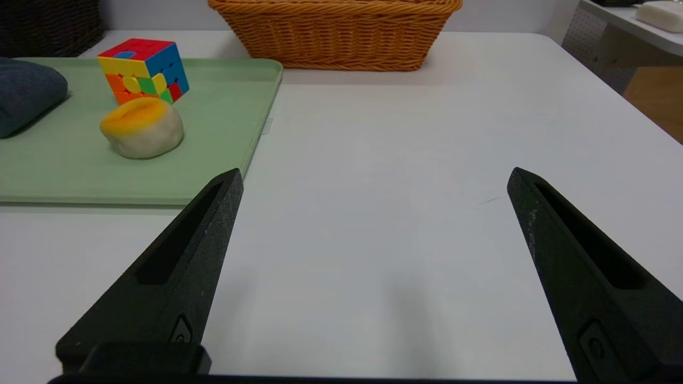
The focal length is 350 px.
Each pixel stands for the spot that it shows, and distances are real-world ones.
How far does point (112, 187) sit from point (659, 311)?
326 millimetres

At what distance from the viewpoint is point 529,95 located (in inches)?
15.45

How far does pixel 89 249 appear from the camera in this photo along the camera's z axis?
23.2cm

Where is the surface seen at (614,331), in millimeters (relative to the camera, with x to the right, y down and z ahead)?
(53, 27, 67)

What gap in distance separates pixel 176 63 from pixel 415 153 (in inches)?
10.95

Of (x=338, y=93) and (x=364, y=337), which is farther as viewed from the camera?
(x=338, y=93)

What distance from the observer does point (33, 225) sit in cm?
24.8

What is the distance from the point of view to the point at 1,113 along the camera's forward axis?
316 millimetres

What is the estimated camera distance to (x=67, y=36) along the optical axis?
474 millimetres

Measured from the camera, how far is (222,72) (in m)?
0.438

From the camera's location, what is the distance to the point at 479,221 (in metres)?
0.248

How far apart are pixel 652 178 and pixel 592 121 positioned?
9.1cm

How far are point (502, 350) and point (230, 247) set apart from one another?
0.573 ft

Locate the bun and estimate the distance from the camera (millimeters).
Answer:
(142,128), 283 millimeters

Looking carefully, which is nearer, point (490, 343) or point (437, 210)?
point (490, 343)

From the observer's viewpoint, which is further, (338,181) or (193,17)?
(193,17)

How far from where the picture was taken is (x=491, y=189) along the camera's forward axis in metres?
0.274

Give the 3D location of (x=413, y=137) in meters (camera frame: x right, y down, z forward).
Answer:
(0.066, -0.054, 0.328)
